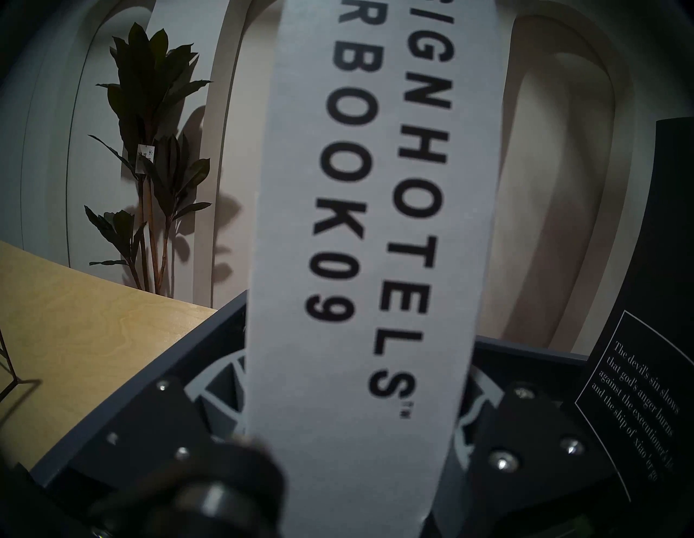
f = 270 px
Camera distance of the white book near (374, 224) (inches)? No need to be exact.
2 inches
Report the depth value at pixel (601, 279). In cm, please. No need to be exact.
113 centimeters
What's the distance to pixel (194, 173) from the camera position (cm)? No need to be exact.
112 centimeters
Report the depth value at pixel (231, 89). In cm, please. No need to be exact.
124 centimeters
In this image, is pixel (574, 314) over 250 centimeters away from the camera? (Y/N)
N
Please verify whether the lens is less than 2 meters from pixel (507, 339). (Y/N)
Y
